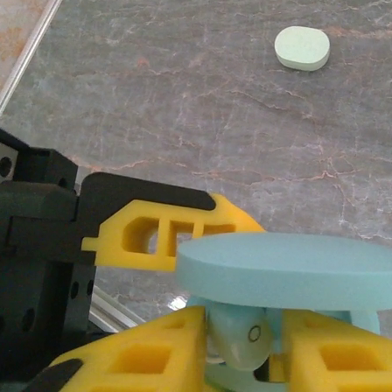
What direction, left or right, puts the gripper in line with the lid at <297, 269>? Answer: right
